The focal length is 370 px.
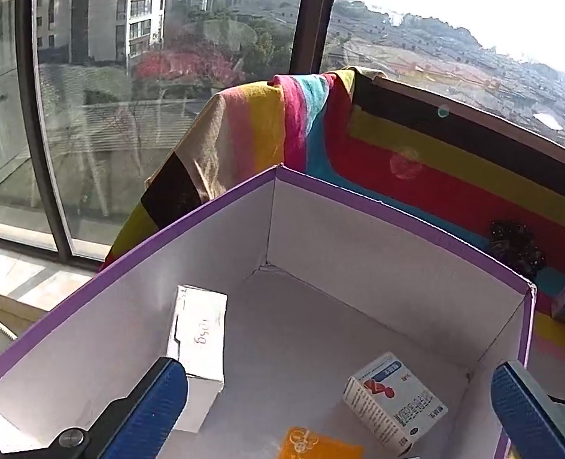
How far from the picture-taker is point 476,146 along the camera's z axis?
17.82 inches

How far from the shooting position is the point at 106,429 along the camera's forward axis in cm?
7.0

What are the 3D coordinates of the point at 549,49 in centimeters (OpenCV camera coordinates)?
(52.7, -38.9, 55.0)

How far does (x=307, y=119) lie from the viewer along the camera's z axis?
0.40m

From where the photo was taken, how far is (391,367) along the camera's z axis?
0.794 feet

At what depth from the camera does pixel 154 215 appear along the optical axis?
0.912 ft

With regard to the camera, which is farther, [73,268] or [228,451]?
[73,268]

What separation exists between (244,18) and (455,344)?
67.0 cm

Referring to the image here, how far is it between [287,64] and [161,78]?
28.2 centimetres

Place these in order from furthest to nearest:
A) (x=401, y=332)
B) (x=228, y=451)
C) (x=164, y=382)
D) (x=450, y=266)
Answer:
(x=401, y=332), (x=450, y=266), (x=228, y=451), (x=164, y=382)

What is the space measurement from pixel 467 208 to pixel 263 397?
1.250 feet

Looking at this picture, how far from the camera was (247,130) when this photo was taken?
32.4 cm

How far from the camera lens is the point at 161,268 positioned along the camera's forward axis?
0.789 ft

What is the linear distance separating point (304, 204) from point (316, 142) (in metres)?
0.15

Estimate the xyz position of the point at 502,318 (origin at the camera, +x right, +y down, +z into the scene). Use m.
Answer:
(0.176, 0.071, 0.255)

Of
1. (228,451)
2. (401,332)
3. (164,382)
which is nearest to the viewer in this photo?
(164,382)

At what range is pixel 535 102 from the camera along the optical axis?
627 mm

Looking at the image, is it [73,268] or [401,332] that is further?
[73,268]

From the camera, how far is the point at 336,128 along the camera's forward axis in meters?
0.48

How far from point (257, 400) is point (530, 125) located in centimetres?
77.8

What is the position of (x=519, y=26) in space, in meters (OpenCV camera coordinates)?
(0.448, -0.421, 0.546)

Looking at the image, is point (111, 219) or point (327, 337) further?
point (111, 219)

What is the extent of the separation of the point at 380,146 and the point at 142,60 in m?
0.57
